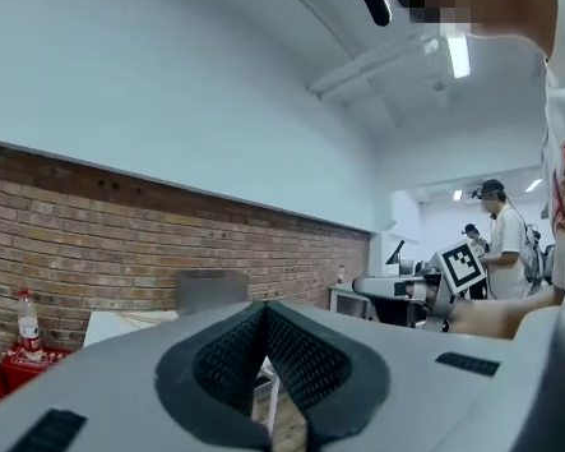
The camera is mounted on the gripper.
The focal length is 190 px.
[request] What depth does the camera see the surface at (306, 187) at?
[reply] 1591 mm.
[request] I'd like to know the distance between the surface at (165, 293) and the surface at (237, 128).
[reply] 1071 mm.
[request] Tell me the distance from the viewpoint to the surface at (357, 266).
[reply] 2631 mm.
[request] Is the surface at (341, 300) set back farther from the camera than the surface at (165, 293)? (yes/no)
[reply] Yes.
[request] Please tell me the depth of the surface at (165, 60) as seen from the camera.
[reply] 739 mm.
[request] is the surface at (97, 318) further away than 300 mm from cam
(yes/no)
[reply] Yes.
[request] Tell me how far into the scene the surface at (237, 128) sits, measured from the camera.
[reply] 1108 mm.
